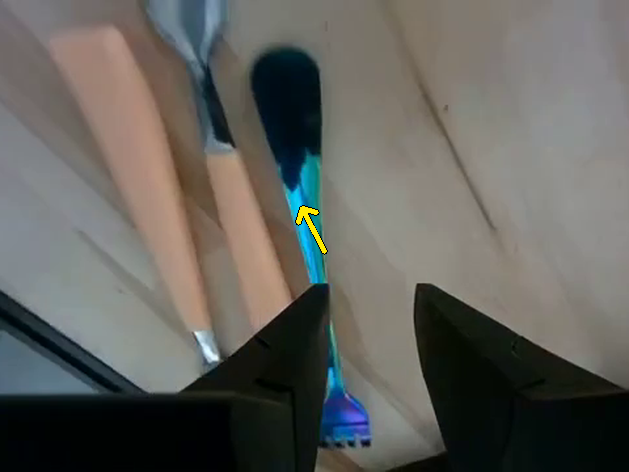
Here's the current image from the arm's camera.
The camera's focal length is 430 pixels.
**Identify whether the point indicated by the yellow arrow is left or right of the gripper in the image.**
left

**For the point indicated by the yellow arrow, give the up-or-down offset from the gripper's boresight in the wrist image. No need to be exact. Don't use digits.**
fourteen millimetres up

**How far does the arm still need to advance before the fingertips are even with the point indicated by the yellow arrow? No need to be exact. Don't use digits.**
thirty-nine millimetres

